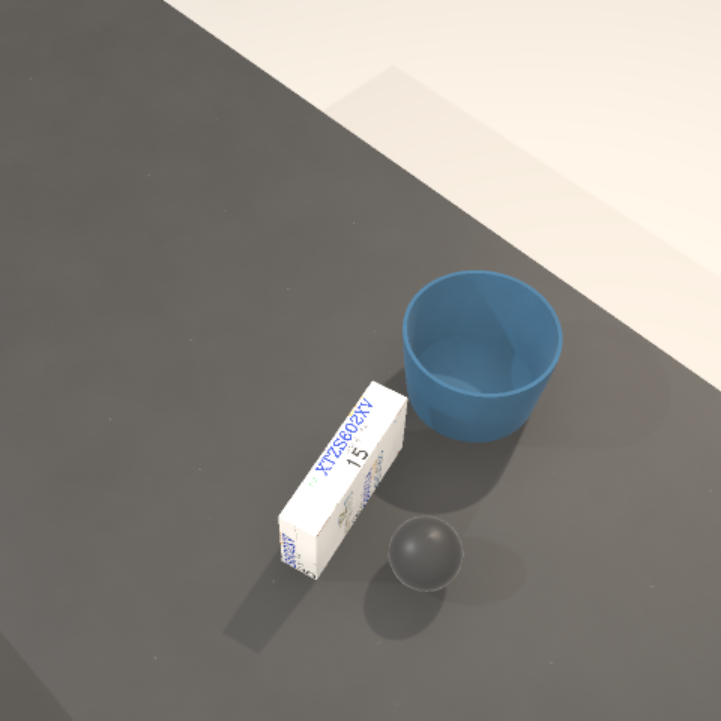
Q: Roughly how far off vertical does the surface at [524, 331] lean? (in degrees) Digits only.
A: 7
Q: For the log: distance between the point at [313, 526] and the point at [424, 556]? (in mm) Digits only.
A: 65
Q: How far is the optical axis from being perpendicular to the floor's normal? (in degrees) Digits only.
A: 54
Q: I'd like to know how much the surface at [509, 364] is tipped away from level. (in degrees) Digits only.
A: 0
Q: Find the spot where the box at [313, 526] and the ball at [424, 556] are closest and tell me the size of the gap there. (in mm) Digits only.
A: 29
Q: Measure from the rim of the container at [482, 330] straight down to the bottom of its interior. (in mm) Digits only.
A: 58
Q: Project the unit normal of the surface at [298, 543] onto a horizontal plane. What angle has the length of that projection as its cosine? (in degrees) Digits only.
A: 0
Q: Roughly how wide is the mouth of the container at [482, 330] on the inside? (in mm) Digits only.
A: 93
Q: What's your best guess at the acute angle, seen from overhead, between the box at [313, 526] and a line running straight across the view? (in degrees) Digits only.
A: 60
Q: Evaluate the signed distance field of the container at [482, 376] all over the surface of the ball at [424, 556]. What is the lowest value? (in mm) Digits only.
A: 68
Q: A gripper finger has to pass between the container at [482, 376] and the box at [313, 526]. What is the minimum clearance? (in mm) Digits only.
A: 18
